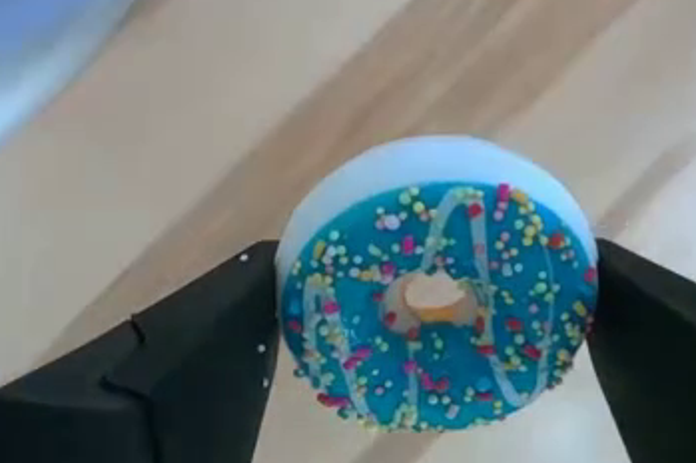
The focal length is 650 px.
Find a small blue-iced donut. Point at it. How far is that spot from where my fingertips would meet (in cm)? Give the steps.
Where the fingertips would meet: pixel (437, 273), depth: about 11.0 cm
Small blue-iced donut: pixel (437, 256), depth: about 8.7 cm
Ahead = object depth - fingertip depth = 8.7 - 11.0 = -2.3 cm
Right of the fingertips: about -0.2 cm
Down from the fingertips: about -0.6 cm
Straight-line distance = sqrt(ahead^2 + right^2 + down^2) = sqrt((-2.3)^2 + (-0.2)^2 + (-0.6)^2) = 2.4 cm
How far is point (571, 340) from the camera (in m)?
0.093
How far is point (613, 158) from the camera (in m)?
0.197
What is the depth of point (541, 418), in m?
0.211
